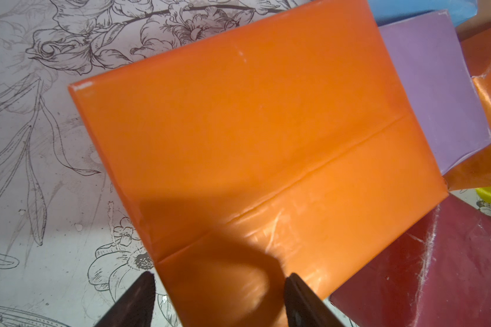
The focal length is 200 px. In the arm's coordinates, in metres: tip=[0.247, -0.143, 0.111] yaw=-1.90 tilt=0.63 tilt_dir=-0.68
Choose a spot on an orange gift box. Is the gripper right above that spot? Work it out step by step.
Orange gift box: at (249, 132)
Going straight down, the gripper lands at: (221, 284)
Offset right in the image ≈ 0.012 m
Offset up in the image ≈ 0.067 m
Image right, in the arm's axes = (cos(yaw), sin(yaw)) = (cos(-1.90), sin(-1.90)) = (-0.323, -0.946)
Image up, in the arm's axes = (-sin(yaw), cos(yaw)) = (0.946, -0.323)
Move = offset right × image right + offset up × image up = 0.012 × (-0.323, -0.946) + 0.067 × (0.946, -0.323) = (0.060, -0.033) m
Goal = tip + move = (0.247, -0.143) + (0.060, -0.033) = (0.307, -0.176) m
Length of the move = √(0.060² + (-0.033)²) = 0.068 m
Lined up (within 0.02 m)? 0.068 ≥ 0.02, so no
